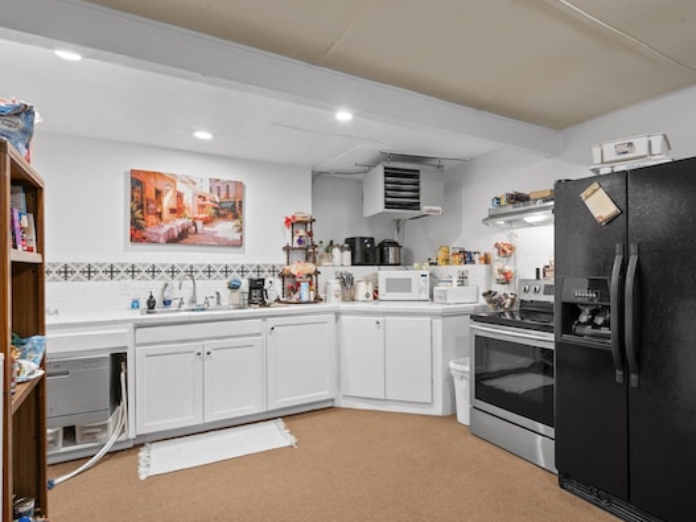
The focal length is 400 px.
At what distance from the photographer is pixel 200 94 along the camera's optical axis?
2574 mm

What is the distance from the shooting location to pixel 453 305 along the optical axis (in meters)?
3.51

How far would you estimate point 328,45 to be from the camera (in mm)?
2097

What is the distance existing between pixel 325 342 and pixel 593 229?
2.33 metres

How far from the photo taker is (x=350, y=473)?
2482 mm

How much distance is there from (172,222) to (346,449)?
2.46 m

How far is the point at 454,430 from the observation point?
3082 mm

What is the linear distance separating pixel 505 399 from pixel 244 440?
1.90 metres

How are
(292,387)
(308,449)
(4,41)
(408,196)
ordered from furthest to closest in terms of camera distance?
(408,196) > (292,387) > (308,449) > (4,41)

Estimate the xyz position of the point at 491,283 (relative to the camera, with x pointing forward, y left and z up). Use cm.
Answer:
(372, -135, -21)

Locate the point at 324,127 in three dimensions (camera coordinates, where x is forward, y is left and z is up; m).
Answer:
(3.12, 0.18, 1.02)

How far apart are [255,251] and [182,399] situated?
154 cm

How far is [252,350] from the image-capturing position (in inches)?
131

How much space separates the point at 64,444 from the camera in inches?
108

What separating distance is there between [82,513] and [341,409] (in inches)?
78.0

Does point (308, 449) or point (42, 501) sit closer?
point (42, 501)

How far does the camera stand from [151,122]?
3054 mm

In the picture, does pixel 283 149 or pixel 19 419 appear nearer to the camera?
pixel 19 419

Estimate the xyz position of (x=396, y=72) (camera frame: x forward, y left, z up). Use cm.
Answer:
(237, -29, 111)

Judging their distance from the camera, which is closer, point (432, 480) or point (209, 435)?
point (432, 480)

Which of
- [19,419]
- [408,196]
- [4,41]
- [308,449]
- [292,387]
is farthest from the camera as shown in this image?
[408,196]

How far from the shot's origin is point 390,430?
123 inches

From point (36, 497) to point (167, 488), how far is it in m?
0.89
